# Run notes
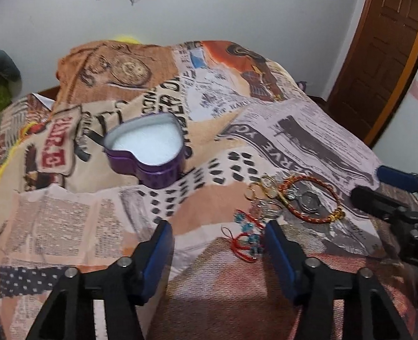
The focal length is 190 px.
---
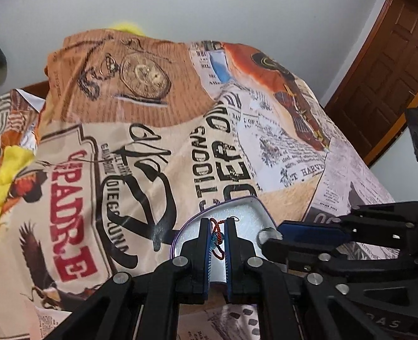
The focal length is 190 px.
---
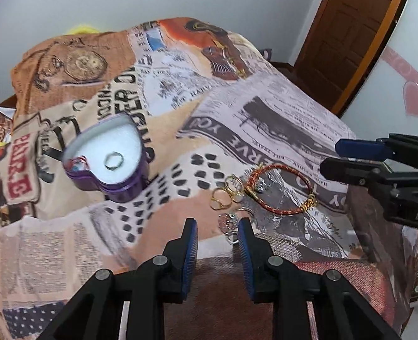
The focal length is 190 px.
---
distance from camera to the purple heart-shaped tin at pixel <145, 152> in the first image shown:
20.6 cm.
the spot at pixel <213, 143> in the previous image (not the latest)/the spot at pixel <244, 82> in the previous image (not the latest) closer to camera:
The spot at pixel <213, 143> in the previous image (not the latest).
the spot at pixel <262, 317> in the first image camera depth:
8.2 cm.
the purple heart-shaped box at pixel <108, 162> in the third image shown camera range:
18.4 cm.
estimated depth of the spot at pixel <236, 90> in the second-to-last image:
35.7 cm.
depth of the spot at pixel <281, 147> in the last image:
21.1 cm.
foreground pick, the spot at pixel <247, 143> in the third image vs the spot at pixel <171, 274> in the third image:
The spot at pixel <171, 274> in the third image.
